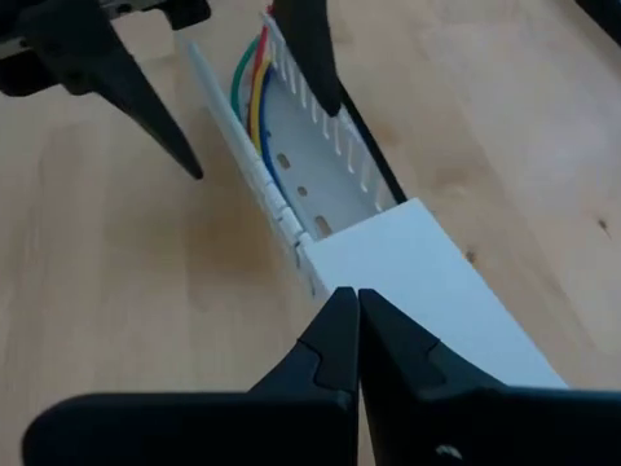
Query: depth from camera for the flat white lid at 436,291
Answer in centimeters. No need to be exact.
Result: Roughly 14 centimetres.
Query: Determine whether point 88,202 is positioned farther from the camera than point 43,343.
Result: Yes.
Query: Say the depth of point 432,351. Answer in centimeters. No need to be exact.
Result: Roughly 7 centimetres.
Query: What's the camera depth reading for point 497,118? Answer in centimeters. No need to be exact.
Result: Roughly 26 centimetres.
